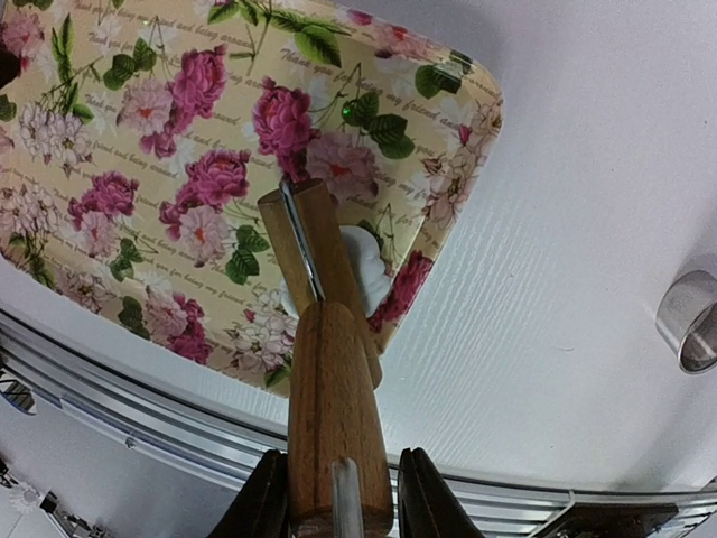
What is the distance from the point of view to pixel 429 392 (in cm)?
24.0

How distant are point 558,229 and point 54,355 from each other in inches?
15.45

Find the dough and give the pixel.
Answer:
(364, 268)

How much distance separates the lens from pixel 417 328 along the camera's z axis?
0.218 meters

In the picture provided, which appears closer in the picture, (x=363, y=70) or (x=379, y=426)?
(x=379, y=426)

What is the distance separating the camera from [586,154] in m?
0.161

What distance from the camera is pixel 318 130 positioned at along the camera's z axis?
171 millimetres

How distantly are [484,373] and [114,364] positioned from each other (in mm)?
282

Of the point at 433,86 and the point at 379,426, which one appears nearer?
the point at 379,426

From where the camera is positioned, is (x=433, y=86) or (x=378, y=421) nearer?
(x=378, y=421)

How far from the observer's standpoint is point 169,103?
6.66 inches

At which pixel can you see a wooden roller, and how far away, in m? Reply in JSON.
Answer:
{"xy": [305, 240], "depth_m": 0.145}

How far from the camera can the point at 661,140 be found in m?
0.149

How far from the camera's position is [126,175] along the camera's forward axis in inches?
7.45

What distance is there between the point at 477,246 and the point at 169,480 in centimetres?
36.4

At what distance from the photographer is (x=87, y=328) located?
0.257m

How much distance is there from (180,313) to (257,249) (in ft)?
0.249

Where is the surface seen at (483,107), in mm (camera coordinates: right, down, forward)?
(60, -73, 156)

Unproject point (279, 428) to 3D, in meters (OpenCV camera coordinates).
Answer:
(-0.054, 0.121, 0.275)
